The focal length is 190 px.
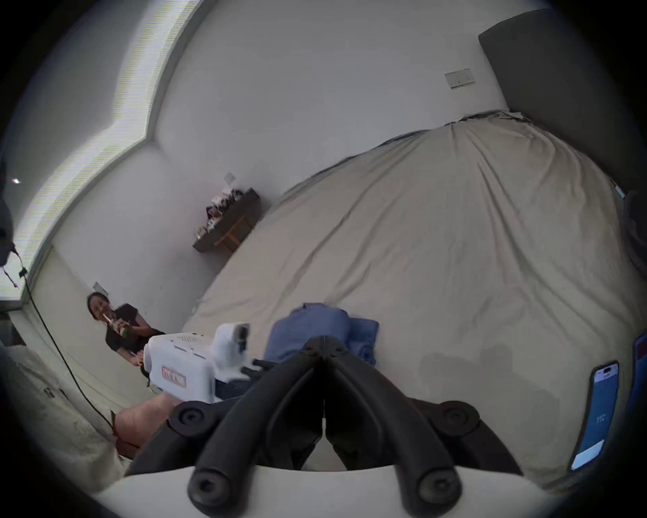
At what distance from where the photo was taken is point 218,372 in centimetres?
15.3

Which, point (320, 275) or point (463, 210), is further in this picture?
point (320, 275)

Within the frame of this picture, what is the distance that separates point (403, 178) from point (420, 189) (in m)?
0.137

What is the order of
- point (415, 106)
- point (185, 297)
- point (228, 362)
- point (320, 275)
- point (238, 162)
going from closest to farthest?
point (228, 362)
point (320, 275)
point (415, 106)
point (238, 162)
point (185, 297)

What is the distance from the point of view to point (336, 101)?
970mm

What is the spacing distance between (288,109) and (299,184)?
65.3 cm

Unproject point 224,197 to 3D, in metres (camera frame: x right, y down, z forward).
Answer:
(-1.031, -0.652, 1.767)

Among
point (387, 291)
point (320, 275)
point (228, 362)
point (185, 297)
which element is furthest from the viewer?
point (185, 297)

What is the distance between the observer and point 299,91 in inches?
38.10

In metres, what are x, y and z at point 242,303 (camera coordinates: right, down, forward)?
(-0.312, 0.170, 0.684)

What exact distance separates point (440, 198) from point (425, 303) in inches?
12.42

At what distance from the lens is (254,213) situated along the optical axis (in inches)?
74.92

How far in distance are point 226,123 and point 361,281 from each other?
180.4 centimetres

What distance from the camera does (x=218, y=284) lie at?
105.8 cm

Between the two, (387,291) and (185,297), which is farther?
(185,297)

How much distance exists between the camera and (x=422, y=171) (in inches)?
23.09

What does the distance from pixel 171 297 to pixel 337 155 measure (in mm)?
2367

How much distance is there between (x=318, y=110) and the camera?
3.456ft

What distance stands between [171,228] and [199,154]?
957 mm

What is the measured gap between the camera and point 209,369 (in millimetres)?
150

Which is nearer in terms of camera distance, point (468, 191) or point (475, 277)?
point (475, 277)

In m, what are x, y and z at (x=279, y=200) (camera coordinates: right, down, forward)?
(-0.381, -0.507, 1.580)

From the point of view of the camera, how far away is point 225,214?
158.2cm
